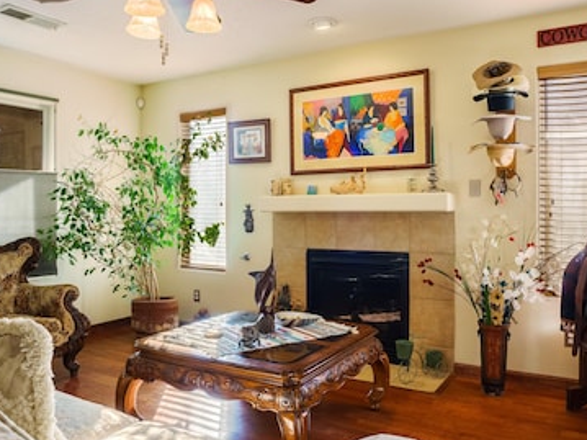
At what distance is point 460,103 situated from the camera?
3.61m

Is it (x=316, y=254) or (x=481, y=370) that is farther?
(x=316, y=254)

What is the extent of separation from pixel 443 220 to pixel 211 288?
2.38 meters

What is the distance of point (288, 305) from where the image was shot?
4.35 m

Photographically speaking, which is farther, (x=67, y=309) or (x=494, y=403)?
(x=67, y=309)

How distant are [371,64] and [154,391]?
114 inches

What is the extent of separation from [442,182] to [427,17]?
3.86ft

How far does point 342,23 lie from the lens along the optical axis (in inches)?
139

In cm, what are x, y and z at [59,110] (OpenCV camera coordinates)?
(-211, -100, 463)

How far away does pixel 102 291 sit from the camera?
5033 millimetres

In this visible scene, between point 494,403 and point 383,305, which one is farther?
point 383,305

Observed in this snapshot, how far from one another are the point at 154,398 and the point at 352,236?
188 cm

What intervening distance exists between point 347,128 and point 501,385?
2.19m

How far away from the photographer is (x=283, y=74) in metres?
4.42

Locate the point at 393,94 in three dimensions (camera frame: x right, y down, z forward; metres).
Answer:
(0.78, -0.98, 3.85)

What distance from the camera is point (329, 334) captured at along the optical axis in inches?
105

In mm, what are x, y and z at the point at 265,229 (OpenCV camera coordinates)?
(-246, 84, 4609)

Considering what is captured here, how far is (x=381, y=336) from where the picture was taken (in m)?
4.00

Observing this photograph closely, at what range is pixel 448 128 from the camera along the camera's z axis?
144 inches

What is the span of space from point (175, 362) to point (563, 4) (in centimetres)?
317

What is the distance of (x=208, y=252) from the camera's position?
16.5 ft
